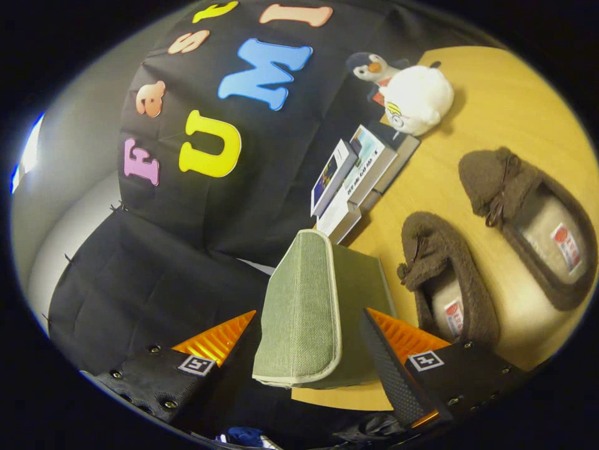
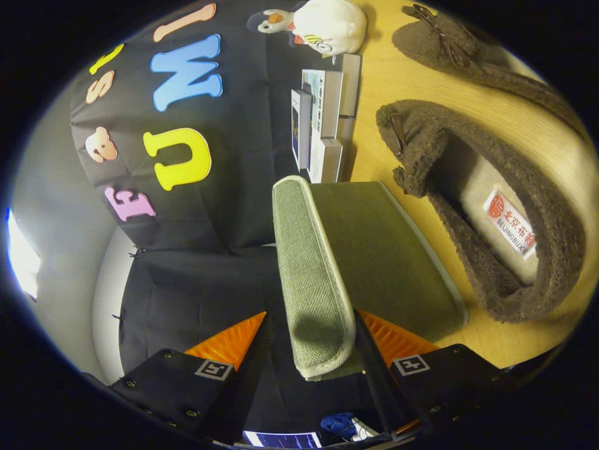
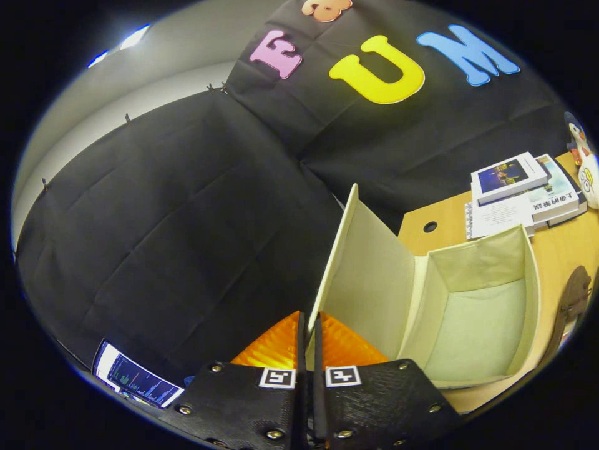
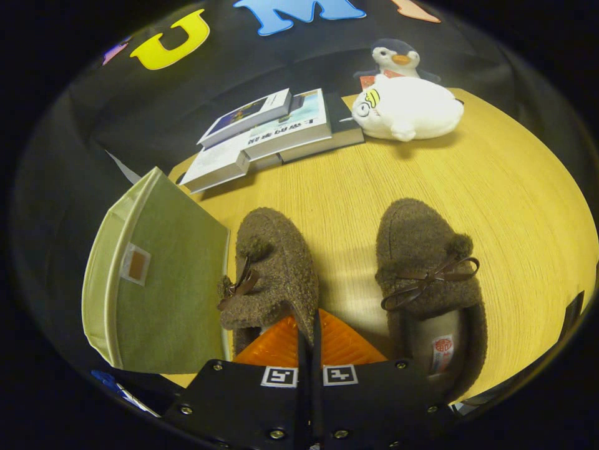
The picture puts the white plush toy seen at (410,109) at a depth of 23 cm.
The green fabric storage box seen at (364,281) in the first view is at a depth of 31 cm.
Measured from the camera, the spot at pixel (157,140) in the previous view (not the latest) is 61 cm away.
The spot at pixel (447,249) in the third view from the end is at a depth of 18 cm.
